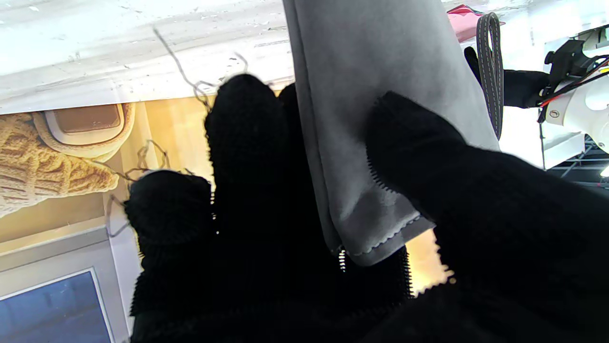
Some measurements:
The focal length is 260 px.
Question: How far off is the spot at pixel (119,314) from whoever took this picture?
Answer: Depth: 414 millimetres.

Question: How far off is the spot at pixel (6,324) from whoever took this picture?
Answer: Depth: 349 millimetres.

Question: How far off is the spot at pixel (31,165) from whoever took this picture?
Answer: Depth: 387 millimetres.

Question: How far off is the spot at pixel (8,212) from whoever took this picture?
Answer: Depth: 364 millimetres.

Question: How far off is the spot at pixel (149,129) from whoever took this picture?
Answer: Depth: 474 millimetres.

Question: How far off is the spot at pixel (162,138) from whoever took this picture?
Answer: Depth: 481 millimetres.

